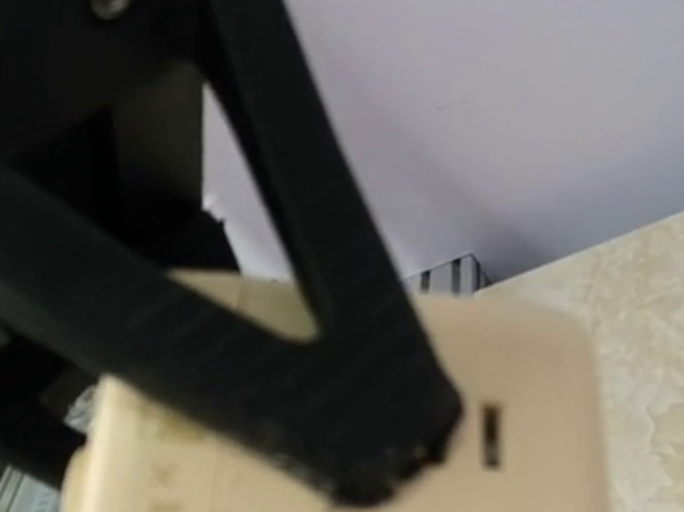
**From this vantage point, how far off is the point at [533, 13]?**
around 22.1 in

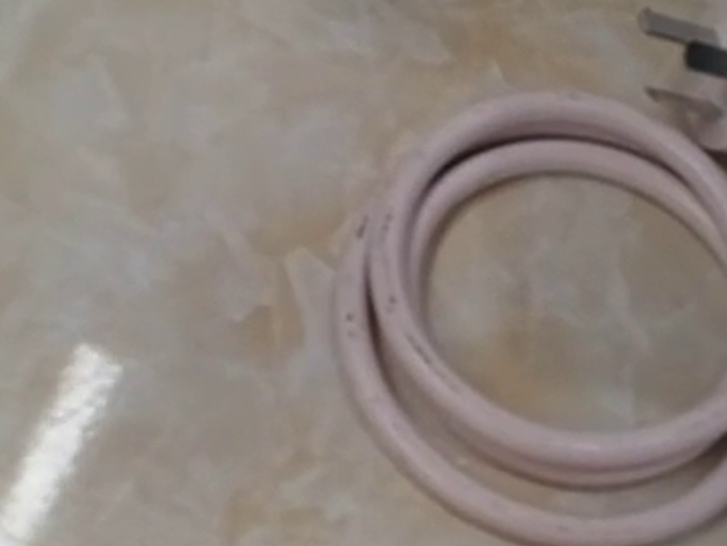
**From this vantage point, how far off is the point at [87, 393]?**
around 7.9 in

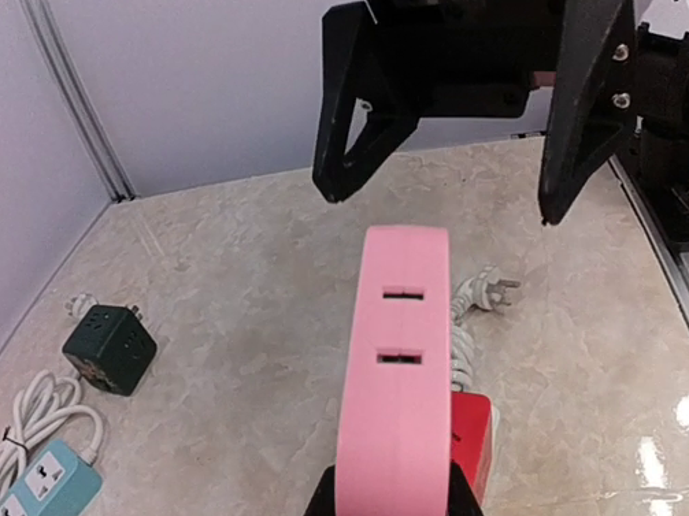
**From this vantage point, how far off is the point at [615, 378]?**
around 10.9 in

